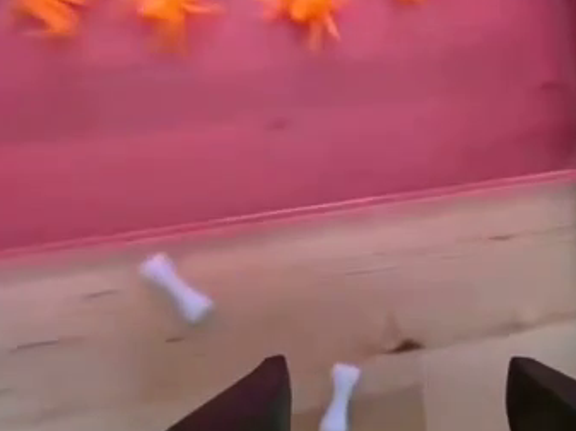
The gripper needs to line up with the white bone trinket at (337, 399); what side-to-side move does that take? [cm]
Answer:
I'd say 1.7 centimetres left.
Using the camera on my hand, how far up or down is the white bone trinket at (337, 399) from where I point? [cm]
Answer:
4.9 centimetres down in the tool frame.
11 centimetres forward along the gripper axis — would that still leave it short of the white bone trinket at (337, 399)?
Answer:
no
